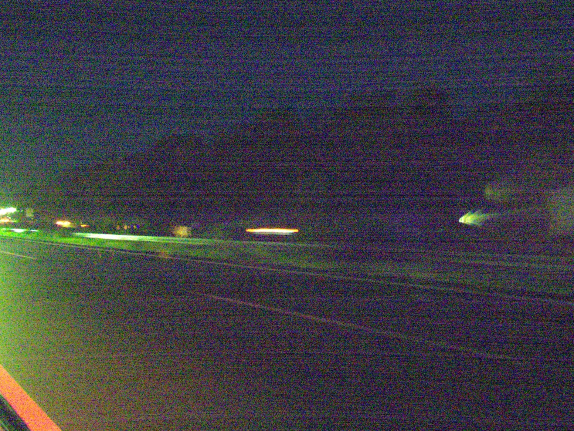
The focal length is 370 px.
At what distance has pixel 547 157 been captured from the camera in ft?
89.6

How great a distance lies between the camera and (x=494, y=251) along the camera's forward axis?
10.6 metres

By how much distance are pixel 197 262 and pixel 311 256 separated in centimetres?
445

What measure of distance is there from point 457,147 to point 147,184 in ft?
188

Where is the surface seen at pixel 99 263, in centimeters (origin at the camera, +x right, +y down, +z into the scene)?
(-711, 177, 1393)

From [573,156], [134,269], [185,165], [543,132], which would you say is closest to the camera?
[134,269]

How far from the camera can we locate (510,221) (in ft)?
93.0

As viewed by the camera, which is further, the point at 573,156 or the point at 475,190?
the point at 475,190

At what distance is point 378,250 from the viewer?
11567mm

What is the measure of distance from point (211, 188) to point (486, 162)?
37060mm

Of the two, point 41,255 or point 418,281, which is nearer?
point 418,281

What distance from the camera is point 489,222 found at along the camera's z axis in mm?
28907

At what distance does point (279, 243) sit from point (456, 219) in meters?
21.1

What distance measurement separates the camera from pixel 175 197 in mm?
63435

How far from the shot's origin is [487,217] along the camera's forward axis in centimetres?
2947

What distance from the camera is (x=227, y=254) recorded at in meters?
15.6

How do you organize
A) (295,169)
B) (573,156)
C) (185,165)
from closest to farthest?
(573,156), (295,169), (185,165)

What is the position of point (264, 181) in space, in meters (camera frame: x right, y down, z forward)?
(-2.84, -4.28, 47.29)

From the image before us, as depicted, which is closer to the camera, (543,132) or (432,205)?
(543,132)

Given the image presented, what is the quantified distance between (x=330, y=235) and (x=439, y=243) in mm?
3622

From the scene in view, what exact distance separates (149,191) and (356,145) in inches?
1685

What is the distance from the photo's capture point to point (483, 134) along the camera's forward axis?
31437 millimetres

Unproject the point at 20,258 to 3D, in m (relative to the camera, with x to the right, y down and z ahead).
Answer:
(-11.83, 1.85, 16.33)
